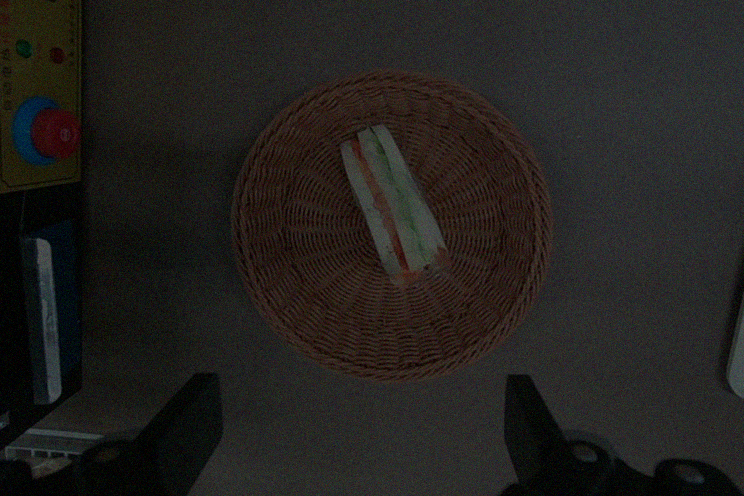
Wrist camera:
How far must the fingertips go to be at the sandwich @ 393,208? Roughly 25.3 centimeters
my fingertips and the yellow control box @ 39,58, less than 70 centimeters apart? Yes
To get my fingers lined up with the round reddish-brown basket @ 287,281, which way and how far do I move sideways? 10.2 centimeters to the left
